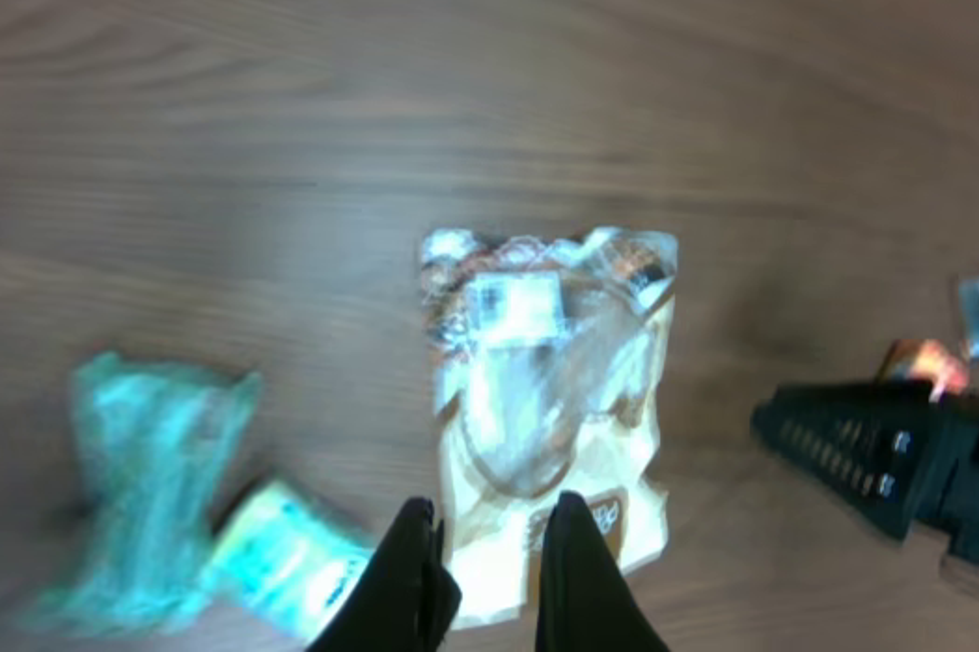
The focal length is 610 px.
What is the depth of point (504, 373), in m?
0.362
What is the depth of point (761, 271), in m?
0.431
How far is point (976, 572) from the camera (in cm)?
51.9
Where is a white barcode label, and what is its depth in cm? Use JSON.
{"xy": [515, 298], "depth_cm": 35.8}
